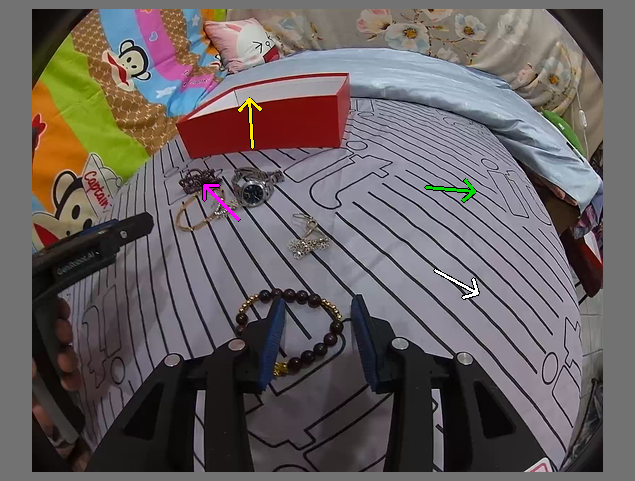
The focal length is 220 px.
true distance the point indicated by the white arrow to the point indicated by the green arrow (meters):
0.113
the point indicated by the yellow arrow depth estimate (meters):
0.346
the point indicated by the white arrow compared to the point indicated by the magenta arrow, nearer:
point indicated by the white arrow
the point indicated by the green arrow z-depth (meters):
0.175
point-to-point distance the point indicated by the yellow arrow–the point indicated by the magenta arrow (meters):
0.255
